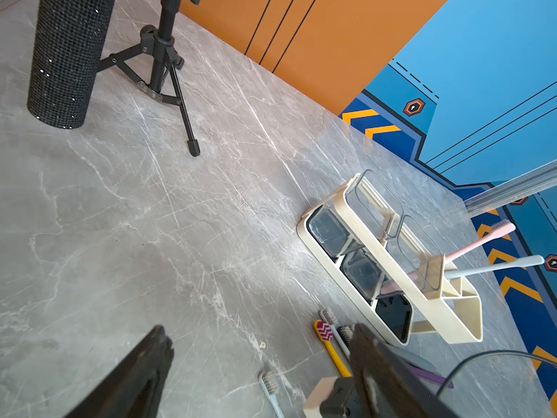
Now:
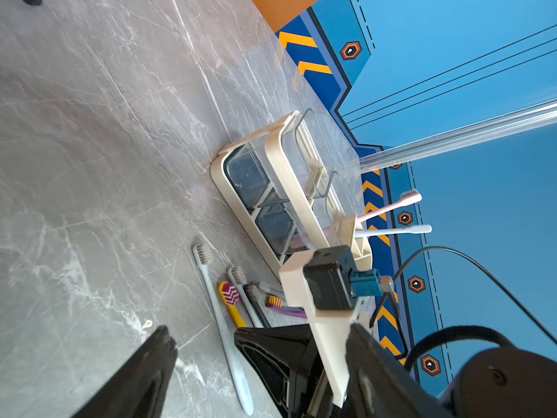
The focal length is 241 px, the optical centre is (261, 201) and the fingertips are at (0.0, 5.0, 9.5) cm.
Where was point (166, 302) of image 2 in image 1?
[274, 331]
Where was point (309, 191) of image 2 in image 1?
[382, 234]
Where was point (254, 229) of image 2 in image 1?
[339, 276]
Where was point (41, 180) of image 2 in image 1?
[201, 245]
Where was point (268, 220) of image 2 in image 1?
[353, 267]
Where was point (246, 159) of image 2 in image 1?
[325, 217]
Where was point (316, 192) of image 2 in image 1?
[388, 234]
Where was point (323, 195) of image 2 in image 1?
[394, 235]
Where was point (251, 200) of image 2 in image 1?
[335, 251]
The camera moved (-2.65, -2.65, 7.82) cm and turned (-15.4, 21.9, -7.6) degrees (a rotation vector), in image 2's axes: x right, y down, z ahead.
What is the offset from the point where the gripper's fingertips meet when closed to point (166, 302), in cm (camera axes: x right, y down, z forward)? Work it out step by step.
Same point in image 1: (274, 331)
Lens distortion: small, but non-square pixels can throw off triangulation
Depth by eye ≈ 21.3 cm
Right of the camera ≈ -8.4 cm
Down from the camera ≈ 8.4 cm
Offset = (right, down, depth) - fingertips = (-8.4, 8.4, 21.3) - (0.0, 5.0, 9.5) = (-8.4, 3.4, 11.8) cm
Would closing now pinch that exact spot? no
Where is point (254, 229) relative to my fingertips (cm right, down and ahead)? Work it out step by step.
Same point in image 1: (339, 276)
Lens distortion: small, but non-square pixels can throw off triangulation
Depth by eye ≈ 30.6 cm
Right of the camera ≈ -1.0 cm
Down from the camera ≈ 3.3 cm
Offset = (right, down, depth) - fingertips = (-1.0, 3.3, 30.6) - (0.0, 5.0, 9.5) = (-1.0, -1.7, 21.1) cm
Would closing now pinch that exact spot? no
